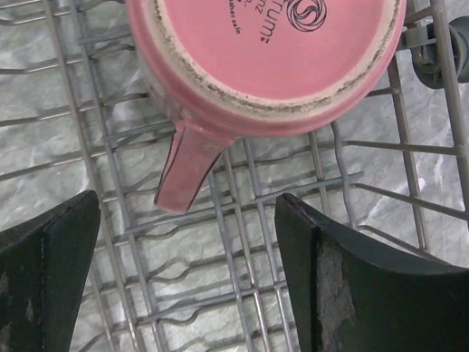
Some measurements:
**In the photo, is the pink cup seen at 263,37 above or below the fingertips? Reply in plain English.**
In the photo, the pink cup seen at 263,37 is above the fingertips.

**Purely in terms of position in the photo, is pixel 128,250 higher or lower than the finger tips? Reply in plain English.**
Pixel 128,250 is lower in the photo.

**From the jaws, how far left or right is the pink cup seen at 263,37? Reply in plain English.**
I'd say 2.1 centimeters to the right.

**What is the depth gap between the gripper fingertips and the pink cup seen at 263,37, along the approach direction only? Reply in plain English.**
It's 0.9 centimeters.

